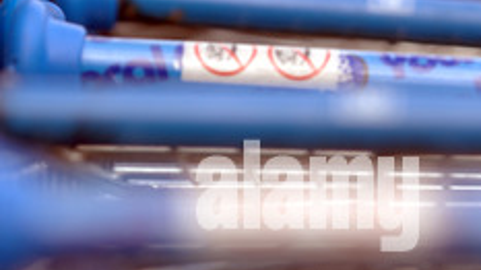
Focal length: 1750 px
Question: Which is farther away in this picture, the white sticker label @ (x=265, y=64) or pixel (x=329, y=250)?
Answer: the white sticker label @ (x=265, y=64)

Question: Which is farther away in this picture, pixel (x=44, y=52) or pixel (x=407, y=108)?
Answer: pixel (x=44, y=52)

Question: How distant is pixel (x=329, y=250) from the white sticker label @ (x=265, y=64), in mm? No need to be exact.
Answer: 259 mm

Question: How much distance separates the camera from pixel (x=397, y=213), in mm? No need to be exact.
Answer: 869 mm

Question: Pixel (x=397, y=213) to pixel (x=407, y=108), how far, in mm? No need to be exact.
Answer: 53 mm

